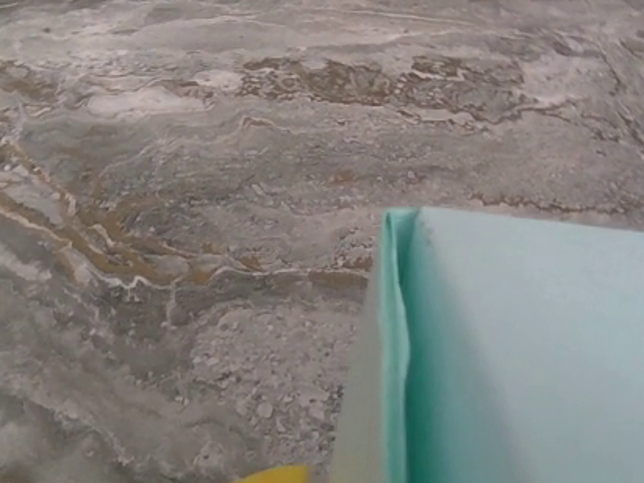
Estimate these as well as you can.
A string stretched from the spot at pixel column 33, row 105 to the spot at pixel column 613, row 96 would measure 9 inches.
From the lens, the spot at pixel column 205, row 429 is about 6 inches away.
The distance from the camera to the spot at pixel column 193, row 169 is 8 inches.
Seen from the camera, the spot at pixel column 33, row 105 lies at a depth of 8 inches.
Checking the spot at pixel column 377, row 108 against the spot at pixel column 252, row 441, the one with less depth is the spot at pixel column 252, row 441.
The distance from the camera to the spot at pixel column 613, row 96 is 10 inches.
